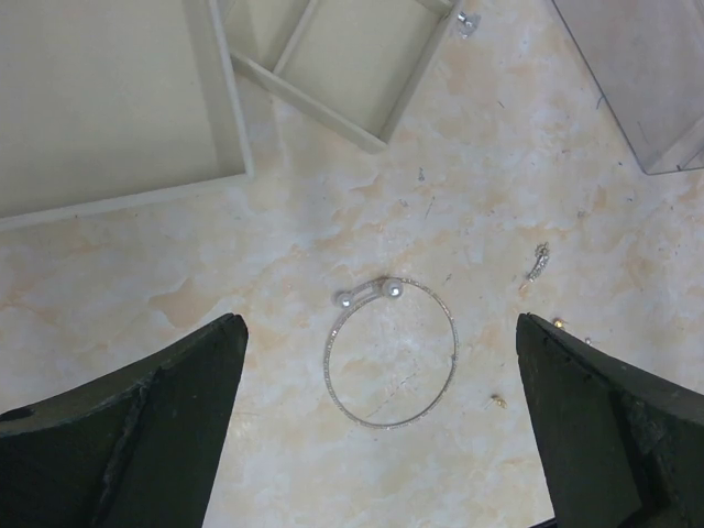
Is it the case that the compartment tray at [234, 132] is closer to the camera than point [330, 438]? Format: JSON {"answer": true}
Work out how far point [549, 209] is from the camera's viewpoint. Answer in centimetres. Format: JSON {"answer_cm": 39.1}
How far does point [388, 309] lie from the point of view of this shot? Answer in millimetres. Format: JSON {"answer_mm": 354}
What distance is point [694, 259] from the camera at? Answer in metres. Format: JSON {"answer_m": 0.444}
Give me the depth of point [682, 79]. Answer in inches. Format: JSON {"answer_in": 14.3}
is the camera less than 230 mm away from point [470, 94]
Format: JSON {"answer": false}
